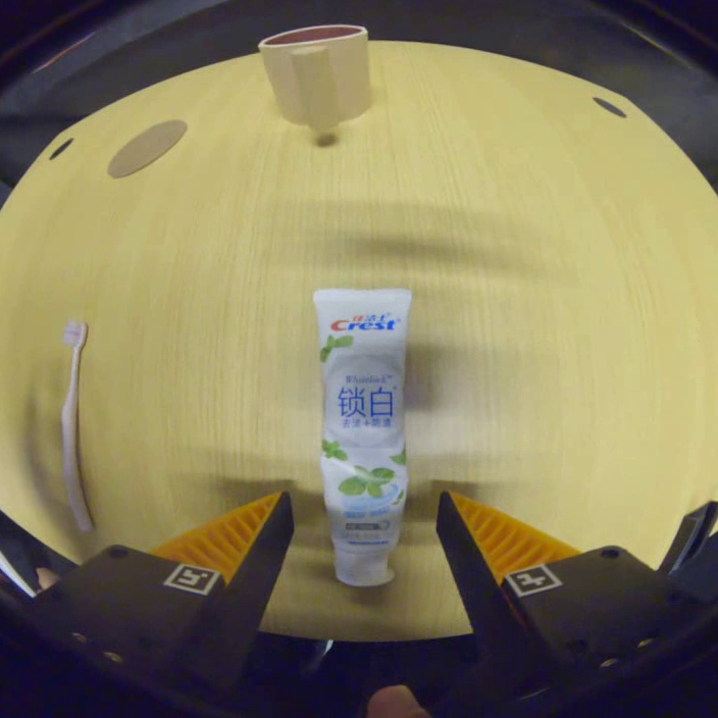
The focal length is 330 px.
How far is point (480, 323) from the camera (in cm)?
16.0
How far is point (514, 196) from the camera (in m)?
0.170
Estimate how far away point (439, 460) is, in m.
0.152
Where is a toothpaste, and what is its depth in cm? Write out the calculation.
Location: (362, 423)
Endpoints: (322, 438), (404, 438)
Span in the image = 404 - 322 = 82 px
Actual span ~ 3.4 cm
Distance from the camera = focal length * actual span / span in the image = 330 * 3.4 / 82 = 13.7 cm
